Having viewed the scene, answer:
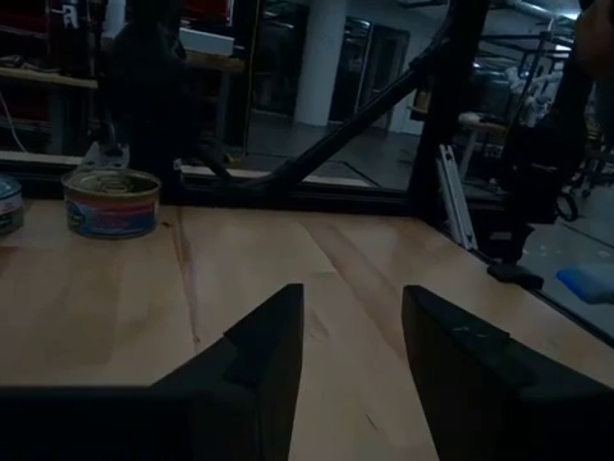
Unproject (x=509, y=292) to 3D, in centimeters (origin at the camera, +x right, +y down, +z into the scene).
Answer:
(20.5, 6.3, 41.0)

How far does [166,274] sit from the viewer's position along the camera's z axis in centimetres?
33.6

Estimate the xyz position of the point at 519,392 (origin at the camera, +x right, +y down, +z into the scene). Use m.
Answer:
(0.029, 0.022, 0.056)

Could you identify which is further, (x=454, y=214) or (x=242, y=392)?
(x=454, y=214)

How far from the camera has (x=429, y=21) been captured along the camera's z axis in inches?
178.28

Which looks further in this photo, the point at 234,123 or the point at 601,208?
the point at 601,208

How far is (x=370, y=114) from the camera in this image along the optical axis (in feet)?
1.733

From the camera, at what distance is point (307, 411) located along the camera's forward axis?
0.223 m

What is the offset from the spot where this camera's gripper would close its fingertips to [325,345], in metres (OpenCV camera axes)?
(-0.001, 0.058, 0.172)

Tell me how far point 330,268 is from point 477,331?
0.322 m

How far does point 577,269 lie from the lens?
706 millimetres

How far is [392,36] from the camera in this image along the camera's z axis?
14.987ft

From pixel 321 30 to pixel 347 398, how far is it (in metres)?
4.866

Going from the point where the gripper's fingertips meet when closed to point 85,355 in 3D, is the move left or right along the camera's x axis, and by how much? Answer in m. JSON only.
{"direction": "left", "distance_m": 0.140}

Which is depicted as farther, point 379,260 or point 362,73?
point 362,73

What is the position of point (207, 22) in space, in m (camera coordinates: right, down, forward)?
(-0.650, -1.364, 2.737)

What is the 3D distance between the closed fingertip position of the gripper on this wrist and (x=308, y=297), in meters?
0.232

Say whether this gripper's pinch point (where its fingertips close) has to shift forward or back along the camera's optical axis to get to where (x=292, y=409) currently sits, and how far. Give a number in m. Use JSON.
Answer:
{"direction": "back", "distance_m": 0.020}

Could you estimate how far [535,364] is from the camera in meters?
0.064

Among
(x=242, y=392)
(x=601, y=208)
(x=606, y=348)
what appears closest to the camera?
(x=242, y=392)

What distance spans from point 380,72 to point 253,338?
5.052m

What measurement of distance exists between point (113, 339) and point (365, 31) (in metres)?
4.910

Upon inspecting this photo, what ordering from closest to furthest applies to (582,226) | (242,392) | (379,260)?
(242,392) → (379,260) → (582,226)

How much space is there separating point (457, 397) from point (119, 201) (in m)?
0.357

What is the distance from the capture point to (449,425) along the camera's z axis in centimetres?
7.7

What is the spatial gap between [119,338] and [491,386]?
24.4 centimetres

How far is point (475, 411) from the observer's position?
6.7 centimetres
